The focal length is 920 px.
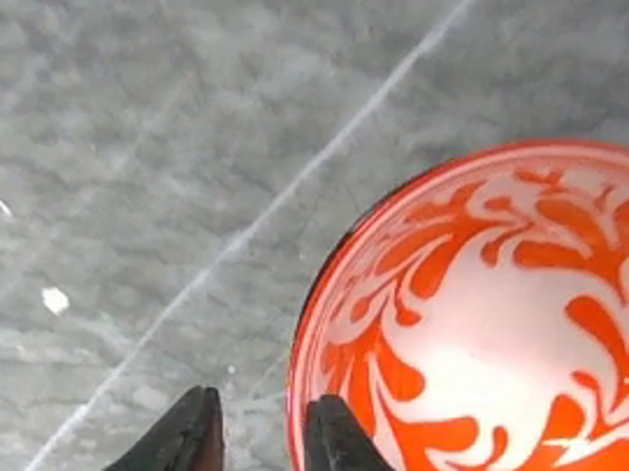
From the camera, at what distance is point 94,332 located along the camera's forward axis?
266 millimetres

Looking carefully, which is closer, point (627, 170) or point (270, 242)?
point (627, 170)

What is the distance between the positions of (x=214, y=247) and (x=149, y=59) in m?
0.056

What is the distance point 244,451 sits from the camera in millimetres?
271

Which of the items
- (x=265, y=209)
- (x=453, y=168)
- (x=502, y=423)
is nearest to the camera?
(x=453, y=168)

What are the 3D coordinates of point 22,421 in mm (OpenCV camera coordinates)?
(-87, 55, 267)

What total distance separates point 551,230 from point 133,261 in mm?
117

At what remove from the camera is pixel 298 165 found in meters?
0.265

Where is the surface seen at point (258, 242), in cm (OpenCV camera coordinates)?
(-1.6, 0.2, 26.6)

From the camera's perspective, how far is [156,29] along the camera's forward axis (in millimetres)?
260

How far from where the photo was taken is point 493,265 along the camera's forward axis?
0.782ft

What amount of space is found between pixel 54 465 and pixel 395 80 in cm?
15.2

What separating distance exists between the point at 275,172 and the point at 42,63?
7.2cm

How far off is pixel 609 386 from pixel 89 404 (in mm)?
148

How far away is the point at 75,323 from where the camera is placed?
0.265 metres

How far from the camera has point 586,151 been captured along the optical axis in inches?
7.65

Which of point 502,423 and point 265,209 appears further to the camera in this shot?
point 265,209

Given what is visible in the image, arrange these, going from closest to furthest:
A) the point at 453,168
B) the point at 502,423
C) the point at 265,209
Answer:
the point at 453,168, the point at 502,423, the point at 265,209

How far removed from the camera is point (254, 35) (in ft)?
0.858

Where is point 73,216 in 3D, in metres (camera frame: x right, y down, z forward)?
(-0.070, -0.005, 0.263)

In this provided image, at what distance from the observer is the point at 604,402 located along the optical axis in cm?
24.1

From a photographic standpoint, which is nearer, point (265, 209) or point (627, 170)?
point (627, 170)

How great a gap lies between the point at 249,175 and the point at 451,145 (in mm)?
59
